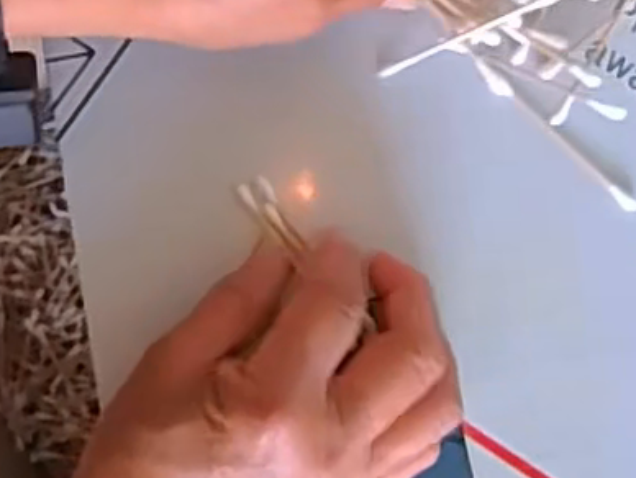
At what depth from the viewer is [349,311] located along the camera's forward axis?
0.339 meters

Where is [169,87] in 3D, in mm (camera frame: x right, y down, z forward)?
(-55, -57, 388)

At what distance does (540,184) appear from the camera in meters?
0.380

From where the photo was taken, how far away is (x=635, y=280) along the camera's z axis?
378 millimetres

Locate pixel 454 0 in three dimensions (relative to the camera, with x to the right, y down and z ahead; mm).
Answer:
(51, -89, 377)

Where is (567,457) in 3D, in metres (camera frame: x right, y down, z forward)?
(0.089, 0.077, 0.377)

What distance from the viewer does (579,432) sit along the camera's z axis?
0.377 meters

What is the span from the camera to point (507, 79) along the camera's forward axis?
0.378m

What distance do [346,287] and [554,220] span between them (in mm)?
88

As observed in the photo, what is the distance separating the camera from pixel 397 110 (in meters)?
0.384

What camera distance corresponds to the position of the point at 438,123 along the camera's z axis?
0.384m

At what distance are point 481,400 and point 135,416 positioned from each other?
0.122 metres

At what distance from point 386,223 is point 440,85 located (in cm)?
5.5

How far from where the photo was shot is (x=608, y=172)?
1.245 ft

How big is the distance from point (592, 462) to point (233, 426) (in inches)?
5.41

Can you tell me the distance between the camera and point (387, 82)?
38.4 centimetres
